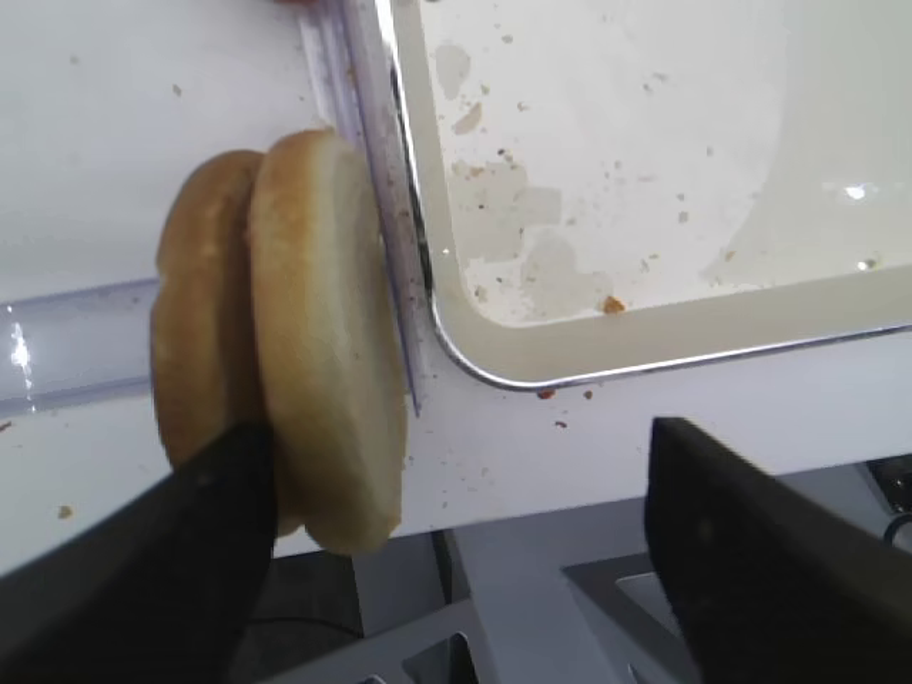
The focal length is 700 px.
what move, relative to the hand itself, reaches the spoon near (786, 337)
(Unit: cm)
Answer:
This image doesn't seem to have a spoon in it.
